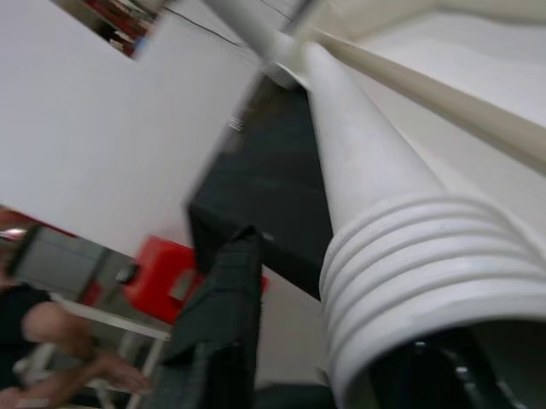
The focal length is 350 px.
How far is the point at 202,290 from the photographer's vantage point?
0.08m

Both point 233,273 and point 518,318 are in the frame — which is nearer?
point 518,318

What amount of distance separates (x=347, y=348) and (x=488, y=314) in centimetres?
2.7

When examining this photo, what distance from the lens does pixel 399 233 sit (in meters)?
0.08

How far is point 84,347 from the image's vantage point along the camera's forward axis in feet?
3.14

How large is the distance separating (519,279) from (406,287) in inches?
0.81

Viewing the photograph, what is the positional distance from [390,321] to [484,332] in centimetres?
2.0

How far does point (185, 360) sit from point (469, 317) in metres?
0.05

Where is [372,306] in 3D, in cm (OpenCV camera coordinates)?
(2.1, 2.1, 7.0)

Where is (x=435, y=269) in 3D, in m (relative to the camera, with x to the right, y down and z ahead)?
(0.034, 0.014, 0.069)

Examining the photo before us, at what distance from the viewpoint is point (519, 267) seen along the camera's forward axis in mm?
67

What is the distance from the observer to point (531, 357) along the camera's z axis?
73 millimetres

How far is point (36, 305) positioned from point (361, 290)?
1145mm

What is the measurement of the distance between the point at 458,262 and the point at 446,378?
0.02m

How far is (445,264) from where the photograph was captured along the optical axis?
2.75 inches

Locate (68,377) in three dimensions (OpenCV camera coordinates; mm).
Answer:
(-546, 480, 942)

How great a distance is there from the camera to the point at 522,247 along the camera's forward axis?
76 millimetres

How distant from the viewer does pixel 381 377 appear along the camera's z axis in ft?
0.22

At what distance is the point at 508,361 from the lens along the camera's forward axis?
0.231ft

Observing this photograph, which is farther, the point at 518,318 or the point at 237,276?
the point at 237,276
